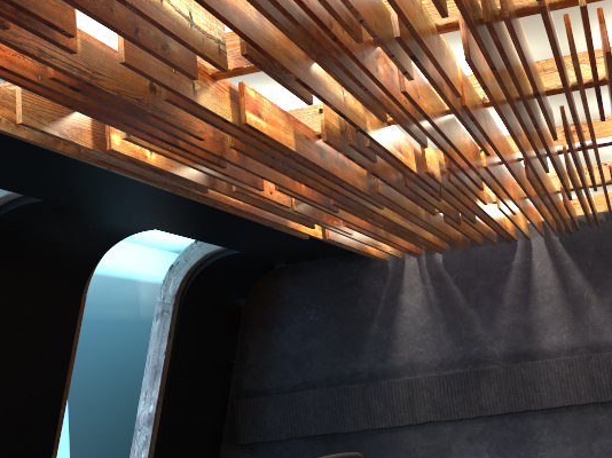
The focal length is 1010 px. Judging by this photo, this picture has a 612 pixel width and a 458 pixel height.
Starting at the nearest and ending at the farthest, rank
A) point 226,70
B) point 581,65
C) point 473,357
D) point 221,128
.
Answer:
point 226,70, point 221,128, point 581,65, point 473,357

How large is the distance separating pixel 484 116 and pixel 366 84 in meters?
1.30

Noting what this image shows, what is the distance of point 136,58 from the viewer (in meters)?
3.78

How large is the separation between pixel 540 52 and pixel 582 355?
455 cm

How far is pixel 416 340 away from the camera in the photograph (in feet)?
34.2

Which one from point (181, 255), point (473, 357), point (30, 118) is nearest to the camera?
point (30, 118)

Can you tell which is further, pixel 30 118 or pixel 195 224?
pixel 195 224

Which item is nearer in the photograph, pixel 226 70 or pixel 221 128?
pixel 226 70

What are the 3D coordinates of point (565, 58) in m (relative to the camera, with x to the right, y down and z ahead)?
(1.41, -0.92, 5.32)

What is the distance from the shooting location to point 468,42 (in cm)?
405

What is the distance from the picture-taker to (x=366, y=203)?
7.24 m

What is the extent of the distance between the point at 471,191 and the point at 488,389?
3.63 metres

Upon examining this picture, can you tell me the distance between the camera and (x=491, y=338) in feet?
33.4

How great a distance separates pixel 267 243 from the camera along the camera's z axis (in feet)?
29.9

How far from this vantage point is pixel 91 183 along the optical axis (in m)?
6.06

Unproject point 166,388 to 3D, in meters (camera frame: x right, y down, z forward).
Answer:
(-1.27, 1.44, 9.54)

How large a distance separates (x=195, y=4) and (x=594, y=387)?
287 inches

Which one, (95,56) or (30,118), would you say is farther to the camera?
(30,118)

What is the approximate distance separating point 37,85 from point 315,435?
7412 millimetres

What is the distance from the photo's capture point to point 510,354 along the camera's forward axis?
10108 millimetres

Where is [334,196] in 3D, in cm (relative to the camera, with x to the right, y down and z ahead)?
(19, -22, 671)

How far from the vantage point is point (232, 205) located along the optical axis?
6.64 metres

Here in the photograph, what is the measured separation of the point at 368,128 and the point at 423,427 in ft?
19.0
